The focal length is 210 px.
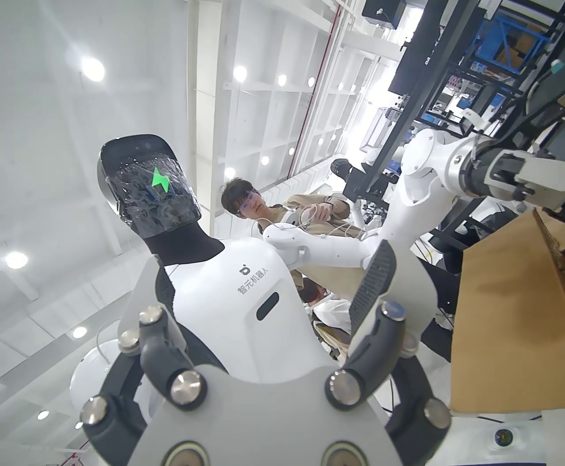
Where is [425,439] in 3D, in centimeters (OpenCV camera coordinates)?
(4.4, 6.0, 5.7)

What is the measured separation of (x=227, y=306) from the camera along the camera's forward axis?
0.370m

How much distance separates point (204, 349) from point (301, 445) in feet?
1.056

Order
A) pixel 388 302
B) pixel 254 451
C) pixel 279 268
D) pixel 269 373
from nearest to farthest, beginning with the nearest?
pixel 254 451 → pixel 388 302 → pixel 269 373 → pixel 279 268

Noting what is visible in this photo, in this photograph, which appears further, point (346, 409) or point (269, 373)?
point (269, 373)

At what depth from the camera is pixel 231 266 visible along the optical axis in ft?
1.382

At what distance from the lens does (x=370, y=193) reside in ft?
2.752

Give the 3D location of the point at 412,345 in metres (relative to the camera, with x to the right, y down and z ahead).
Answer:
(0.049, 0.040, 0.074)

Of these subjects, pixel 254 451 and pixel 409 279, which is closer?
pixel 254 451

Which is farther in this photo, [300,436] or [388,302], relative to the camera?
[388,302]

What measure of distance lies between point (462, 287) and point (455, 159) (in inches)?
7.63

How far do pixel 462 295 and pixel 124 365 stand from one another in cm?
40.1

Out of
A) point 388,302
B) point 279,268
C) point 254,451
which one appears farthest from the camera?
point 279,268

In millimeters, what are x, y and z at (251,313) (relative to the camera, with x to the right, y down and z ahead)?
(-43, 143, 378)

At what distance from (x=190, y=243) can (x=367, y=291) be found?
418mm

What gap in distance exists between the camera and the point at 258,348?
1.176 feet

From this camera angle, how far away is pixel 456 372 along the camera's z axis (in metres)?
0.226

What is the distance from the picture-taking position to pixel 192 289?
38.1 centimetres

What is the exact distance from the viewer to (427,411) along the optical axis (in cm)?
6.1

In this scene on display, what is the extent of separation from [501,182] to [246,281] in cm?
38.0

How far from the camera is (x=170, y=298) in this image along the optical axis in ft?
0.336

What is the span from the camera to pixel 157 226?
0.421 meters

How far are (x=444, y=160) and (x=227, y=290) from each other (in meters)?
0.390
